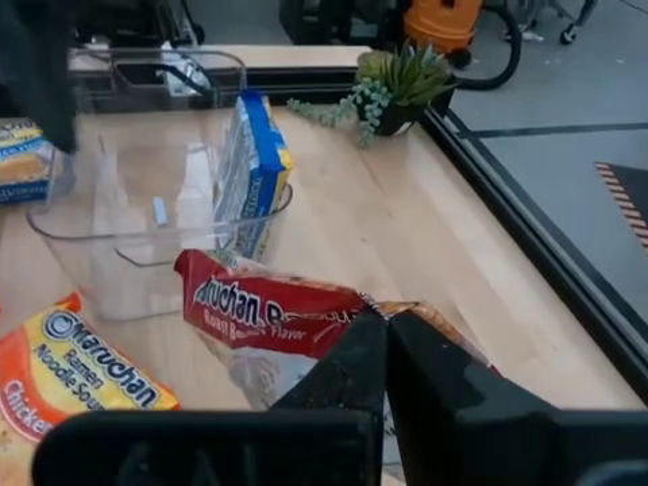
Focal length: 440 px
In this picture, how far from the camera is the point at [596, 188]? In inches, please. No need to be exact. That's 82 inches.
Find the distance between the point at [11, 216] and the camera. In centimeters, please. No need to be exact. Depth: 40 centimeters.
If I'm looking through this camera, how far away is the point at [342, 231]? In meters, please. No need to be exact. Looks like 0.44 meters.
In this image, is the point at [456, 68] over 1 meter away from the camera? yes
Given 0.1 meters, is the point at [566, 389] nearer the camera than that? no
